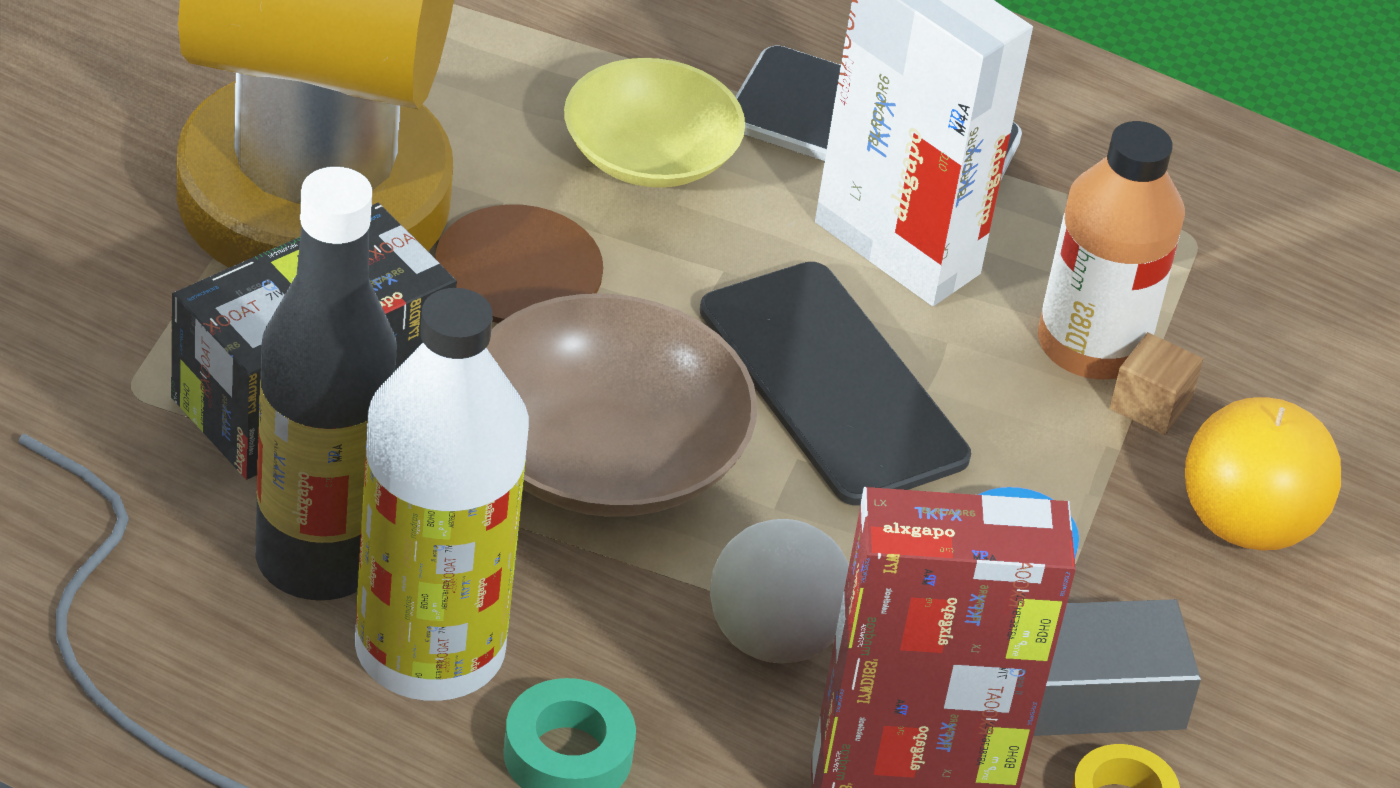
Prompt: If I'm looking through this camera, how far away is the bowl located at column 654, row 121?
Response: ~2.06 metres

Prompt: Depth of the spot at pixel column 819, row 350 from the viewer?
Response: ~1.95 metres

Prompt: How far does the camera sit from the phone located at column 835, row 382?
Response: ~1.93 metres

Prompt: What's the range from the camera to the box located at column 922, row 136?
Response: ~1.93 metres

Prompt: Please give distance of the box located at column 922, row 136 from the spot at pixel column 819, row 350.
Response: ~0.12 metres

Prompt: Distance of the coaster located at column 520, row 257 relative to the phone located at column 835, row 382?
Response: ~0.18 metres

